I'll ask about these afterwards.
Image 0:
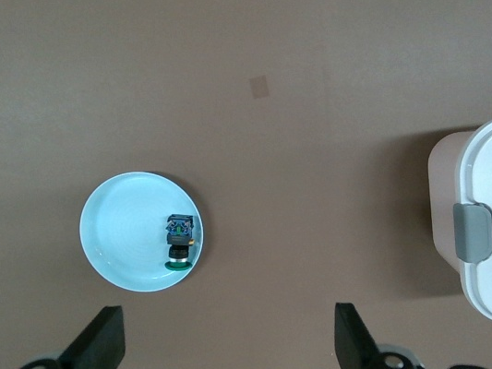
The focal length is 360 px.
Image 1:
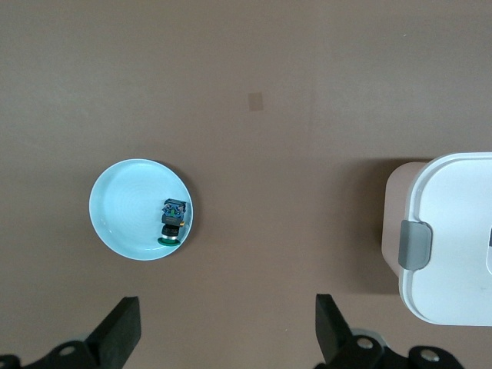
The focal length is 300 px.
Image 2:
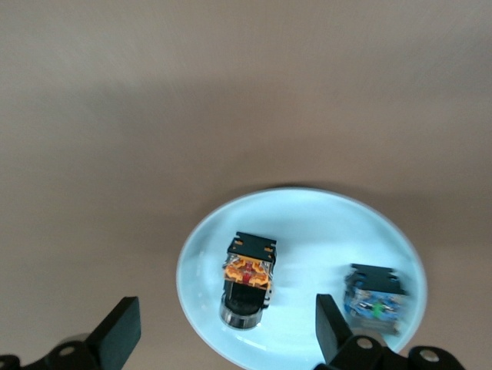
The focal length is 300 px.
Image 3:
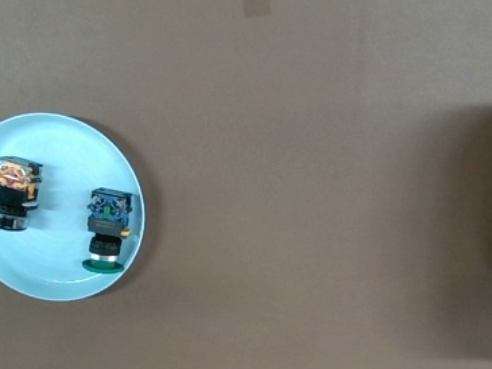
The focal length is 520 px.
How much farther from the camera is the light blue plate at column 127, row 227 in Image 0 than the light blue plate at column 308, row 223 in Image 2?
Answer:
33.2 centimetres
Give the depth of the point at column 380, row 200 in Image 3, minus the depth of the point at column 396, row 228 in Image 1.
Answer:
7.1 centimetres
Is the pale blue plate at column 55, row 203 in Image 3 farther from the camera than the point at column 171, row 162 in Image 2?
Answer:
yes
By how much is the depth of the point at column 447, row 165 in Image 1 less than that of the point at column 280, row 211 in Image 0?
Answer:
17.6 centimetres
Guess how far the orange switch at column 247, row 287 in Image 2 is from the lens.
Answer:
21.8 centimetres
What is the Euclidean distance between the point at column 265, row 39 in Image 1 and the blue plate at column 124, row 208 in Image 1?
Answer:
38.4 centimetres
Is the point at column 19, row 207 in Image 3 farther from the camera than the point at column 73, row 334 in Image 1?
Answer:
no
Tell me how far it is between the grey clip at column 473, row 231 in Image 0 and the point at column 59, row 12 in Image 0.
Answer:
60.3 centimetres
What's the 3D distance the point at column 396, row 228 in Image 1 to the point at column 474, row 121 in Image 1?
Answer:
25.1 centimetres
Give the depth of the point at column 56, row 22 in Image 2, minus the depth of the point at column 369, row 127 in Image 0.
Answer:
-31.8 centimetres
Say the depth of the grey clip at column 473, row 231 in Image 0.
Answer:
37.2 centimetres
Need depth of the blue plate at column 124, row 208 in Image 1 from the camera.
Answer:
54.2 centimetres
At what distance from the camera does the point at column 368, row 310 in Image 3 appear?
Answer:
52.1 centimetres
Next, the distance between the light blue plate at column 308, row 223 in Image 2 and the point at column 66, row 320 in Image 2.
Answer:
27.8 centimetres
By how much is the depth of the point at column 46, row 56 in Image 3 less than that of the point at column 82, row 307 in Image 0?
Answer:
7.9 centimetres
